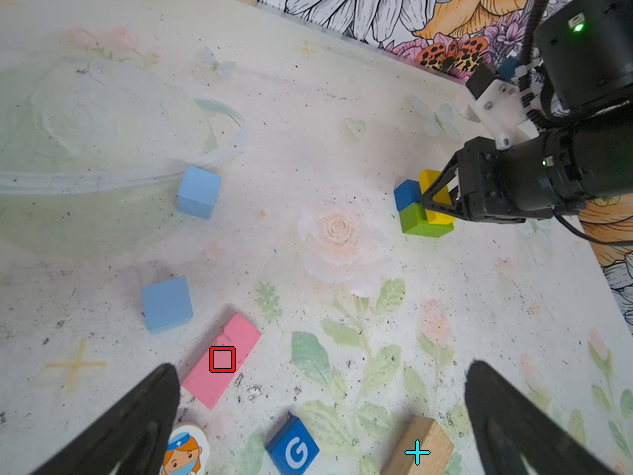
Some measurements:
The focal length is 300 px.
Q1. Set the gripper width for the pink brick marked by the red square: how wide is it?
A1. About 0.029 meters

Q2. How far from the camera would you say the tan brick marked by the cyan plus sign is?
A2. About 0.252 meters

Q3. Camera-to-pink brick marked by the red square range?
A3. About 0.229 meters

